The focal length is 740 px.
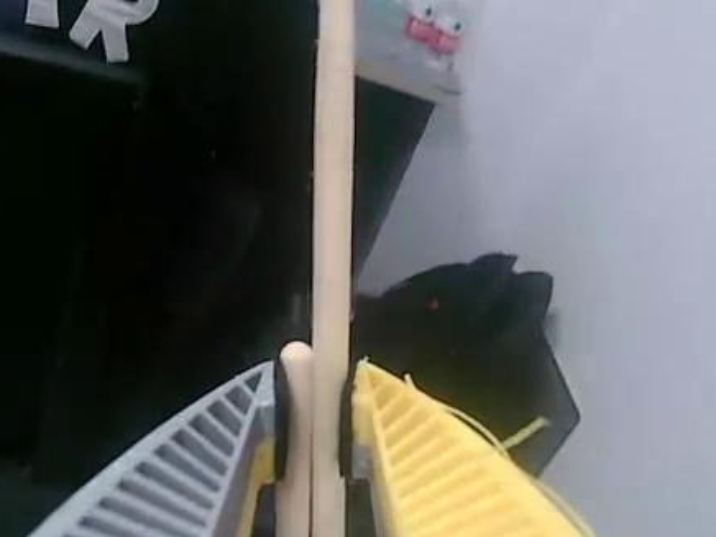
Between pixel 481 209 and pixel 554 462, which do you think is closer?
pixel 554 462

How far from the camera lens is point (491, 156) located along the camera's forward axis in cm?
103.2

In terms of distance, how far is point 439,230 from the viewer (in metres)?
1.101

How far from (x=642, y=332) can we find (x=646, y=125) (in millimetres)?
224

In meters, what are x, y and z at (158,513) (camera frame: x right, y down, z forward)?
(-0.024, 0.029, 0.090)

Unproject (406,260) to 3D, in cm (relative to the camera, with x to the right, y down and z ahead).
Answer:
(7.5, -1.3, 114.6)

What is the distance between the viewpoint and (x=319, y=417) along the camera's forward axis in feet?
0.449

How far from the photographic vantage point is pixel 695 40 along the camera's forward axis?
2.429 feet

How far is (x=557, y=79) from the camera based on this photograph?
3.113 ft

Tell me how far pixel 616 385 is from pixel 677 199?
0.197 meters

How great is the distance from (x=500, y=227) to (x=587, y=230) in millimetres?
187

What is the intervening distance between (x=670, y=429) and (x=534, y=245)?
31.6 centimetres

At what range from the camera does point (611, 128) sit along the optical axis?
0.835 m

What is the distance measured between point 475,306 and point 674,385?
0.744 ft

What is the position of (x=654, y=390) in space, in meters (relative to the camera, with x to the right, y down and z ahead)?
(0.284, 0.116, 0.707)

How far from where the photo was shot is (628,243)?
30.52 inches

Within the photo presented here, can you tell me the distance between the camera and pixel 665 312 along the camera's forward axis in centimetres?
71.1

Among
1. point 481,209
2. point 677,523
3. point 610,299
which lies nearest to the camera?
point 677,523

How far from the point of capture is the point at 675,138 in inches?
29.12

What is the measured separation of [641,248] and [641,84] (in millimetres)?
189

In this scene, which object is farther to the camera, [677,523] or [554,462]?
[554,462]

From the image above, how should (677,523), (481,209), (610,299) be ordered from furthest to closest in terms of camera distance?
1. (481,209)
2. (610,299)
3. (677,523)
